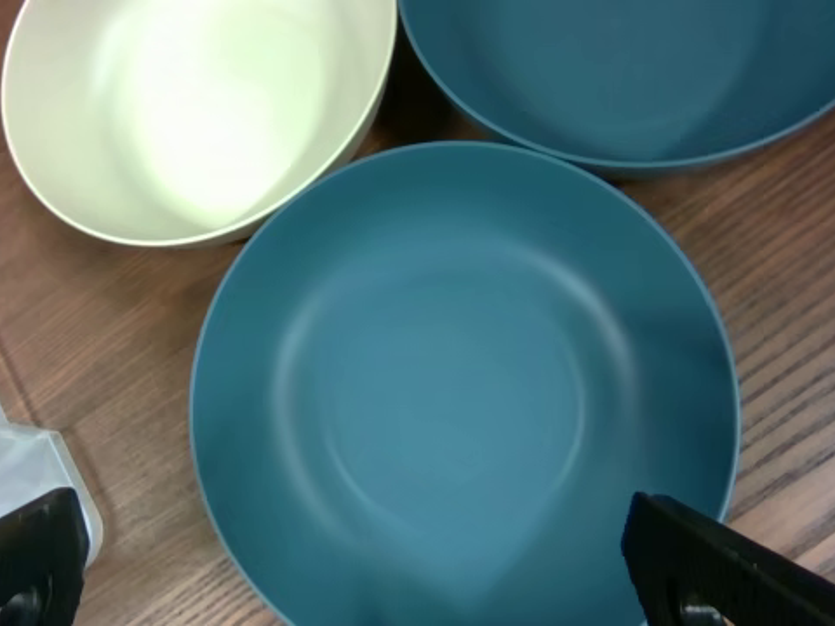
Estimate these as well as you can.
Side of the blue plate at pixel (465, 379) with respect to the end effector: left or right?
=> Right
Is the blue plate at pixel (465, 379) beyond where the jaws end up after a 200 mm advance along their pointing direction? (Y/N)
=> N
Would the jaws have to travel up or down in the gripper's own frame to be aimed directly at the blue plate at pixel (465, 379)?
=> Down
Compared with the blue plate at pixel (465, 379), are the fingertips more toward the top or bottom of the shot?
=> Bottom
